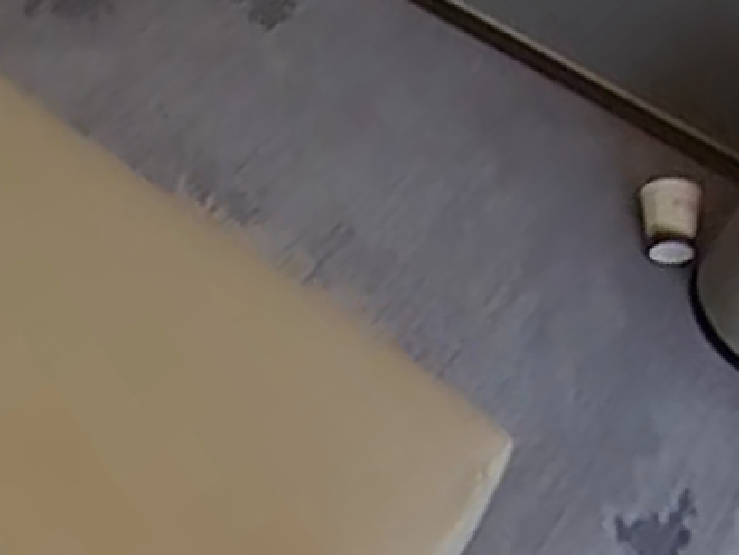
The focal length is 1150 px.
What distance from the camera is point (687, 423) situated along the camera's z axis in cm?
141.7

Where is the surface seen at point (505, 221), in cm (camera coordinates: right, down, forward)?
(17.0, -7.3, 149.9)

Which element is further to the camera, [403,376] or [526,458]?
[526,458]

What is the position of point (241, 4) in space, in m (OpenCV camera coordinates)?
(-0.190, -0.405, 1.674)

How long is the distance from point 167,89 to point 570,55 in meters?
0.582

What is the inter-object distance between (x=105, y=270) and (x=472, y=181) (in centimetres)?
81.9

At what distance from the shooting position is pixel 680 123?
5.524 feet

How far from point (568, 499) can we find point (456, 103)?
58.1 centimetres

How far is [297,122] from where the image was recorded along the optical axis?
62.92 inches

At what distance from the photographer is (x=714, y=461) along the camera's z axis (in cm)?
140.0

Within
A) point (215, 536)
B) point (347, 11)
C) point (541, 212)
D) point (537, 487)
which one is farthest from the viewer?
point (347, 11)

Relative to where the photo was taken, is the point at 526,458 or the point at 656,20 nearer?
the point at 526,458

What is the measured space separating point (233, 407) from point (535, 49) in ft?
3.456

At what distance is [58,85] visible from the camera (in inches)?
60.07

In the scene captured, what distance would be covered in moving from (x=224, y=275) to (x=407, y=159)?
0.779 meters

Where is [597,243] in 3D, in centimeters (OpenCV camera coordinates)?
(28.9, -4.6, 152.5)

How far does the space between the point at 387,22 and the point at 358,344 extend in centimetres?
94.4

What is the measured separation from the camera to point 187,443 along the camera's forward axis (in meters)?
0.812

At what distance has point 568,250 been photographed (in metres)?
1.508

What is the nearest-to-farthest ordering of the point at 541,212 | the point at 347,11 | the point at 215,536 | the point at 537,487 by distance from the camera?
the point at 215,536 < the point at 537,487 < the point at 541,212 < the point at 347,11

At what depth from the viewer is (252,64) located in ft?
5.341

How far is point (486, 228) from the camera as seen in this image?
4.878ft
